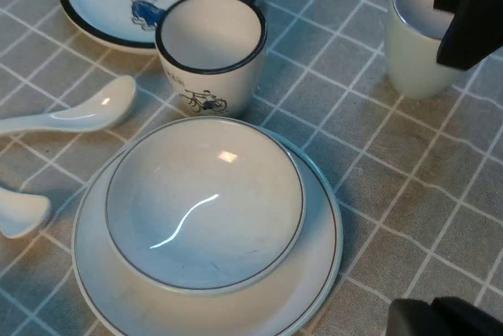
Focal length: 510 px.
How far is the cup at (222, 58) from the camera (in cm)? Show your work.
Physical size ≈ 7.0 cm
Edges: (160, 58), (263, 58)
Size in the image = 263 - 160 = 103 px
Depth = focal length * physical size / size in the image = 510 * 7.0 / 103 = 34.7 cm
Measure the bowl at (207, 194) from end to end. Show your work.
Physical size ≈ 12.5 cm
Edges: (106, 205), (305, 205)
Size in the image = 305 - 106 = 199 px
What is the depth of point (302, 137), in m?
0.40
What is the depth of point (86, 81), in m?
0.43
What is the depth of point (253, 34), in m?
0.35
